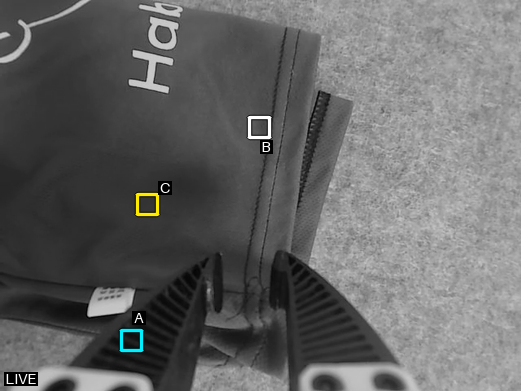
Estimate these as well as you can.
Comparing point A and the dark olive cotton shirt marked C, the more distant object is the dark olive cotton shirt marked C.
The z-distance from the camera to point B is 18 cm.
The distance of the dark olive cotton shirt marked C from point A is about 8 cm.
